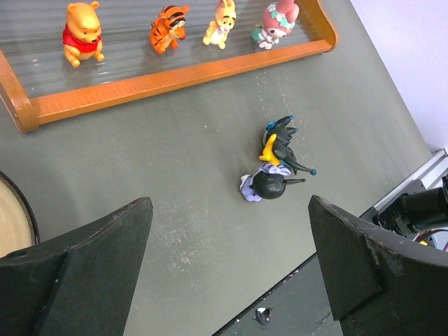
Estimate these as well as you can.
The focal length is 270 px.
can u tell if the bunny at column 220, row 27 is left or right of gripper Left, no doubt.
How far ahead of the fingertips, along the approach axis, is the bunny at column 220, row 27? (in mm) Looks like 245 millimeters.
